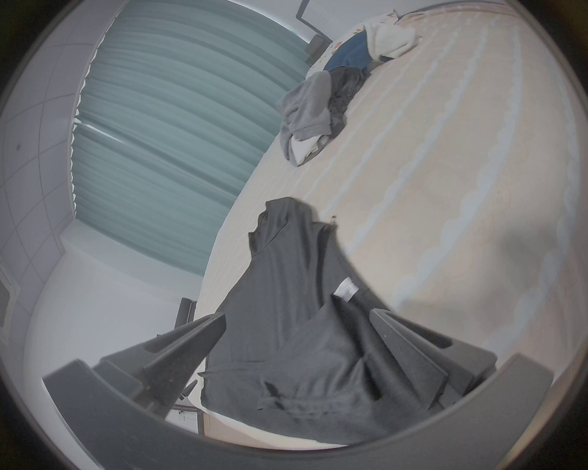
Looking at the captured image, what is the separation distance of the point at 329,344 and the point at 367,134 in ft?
0.97

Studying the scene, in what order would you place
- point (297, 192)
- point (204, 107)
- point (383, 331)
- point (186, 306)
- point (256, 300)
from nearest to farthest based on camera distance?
point (383, 331) → point (256, 300) → point (297, 192) → point (204, 107) → point (186, 306)

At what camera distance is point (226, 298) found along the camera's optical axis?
448 mm

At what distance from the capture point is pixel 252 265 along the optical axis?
0.37 m

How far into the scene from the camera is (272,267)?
28.6 centimetres

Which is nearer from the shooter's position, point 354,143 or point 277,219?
point 354,143

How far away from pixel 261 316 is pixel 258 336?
0.04 m

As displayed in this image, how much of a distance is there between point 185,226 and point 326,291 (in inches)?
86.58

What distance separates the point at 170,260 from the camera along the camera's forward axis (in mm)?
2084

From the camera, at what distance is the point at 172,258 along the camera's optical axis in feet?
6.80

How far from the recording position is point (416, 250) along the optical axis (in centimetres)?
11.1

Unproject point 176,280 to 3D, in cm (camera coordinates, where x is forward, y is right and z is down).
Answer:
(206.8, -183.1, 70.5)

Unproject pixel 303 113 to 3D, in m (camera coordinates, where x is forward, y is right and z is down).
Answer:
(0.285, 0.020, -0.259)

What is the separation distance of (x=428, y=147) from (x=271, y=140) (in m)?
1.55

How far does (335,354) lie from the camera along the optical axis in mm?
123

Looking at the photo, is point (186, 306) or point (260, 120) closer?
point (260, 120)

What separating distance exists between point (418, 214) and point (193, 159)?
6.086 ft

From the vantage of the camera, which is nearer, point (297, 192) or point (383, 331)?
point (383, 331)

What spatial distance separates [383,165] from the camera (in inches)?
6.75

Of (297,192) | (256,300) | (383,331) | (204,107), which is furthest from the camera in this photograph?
(204,107)

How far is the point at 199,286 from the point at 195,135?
2.19 meters

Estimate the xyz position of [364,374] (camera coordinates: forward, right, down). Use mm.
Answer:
(92, 55, 108)

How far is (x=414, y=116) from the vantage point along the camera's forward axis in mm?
146
